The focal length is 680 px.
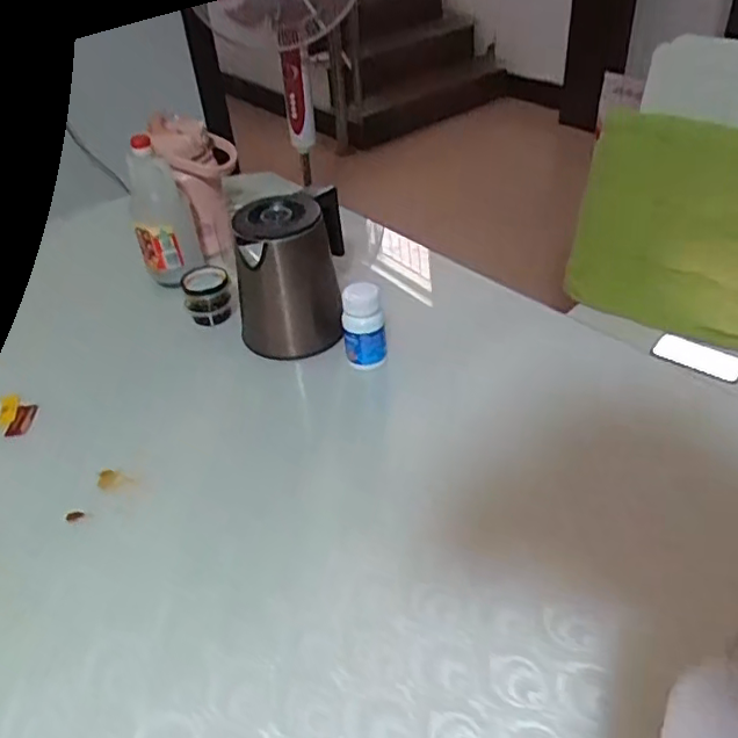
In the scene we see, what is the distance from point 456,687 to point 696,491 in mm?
301

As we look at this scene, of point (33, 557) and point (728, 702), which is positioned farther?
point (33, 557)

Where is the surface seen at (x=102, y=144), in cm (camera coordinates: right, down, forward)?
(-71.2, -60.0, 182.0)

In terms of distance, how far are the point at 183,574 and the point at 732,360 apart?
1076mm

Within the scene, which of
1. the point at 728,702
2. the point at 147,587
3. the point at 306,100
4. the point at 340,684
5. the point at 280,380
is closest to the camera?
the point at 728,702

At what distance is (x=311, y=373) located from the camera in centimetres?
90.3

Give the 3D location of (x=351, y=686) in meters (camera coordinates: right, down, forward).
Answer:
(-0.015, 0.259, 0.556)

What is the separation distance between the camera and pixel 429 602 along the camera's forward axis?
1.982 feet

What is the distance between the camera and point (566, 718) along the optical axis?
1.721 ft

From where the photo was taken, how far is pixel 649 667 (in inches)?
21.26

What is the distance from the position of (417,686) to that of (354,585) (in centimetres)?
10.6

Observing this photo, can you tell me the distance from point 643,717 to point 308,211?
649 mm

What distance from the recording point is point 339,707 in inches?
21.42

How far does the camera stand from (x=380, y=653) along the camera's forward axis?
572 mm

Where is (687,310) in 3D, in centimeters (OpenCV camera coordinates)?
(62.2, -11.5, 133.1)

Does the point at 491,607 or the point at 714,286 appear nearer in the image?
the point at 491,607

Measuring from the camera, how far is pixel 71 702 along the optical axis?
0.57 metres

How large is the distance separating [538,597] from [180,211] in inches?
28.49

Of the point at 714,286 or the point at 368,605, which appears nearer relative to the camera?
the point at 368,605

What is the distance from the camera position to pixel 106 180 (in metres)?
1.86

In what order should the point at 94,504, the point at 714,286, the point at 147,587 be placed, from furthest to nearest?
the point at 714,286, the point at 94,504, the point at 147,587

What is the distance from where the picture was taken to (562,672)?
21.66 inches

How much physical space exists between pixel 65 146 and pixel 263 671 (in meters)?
1.63
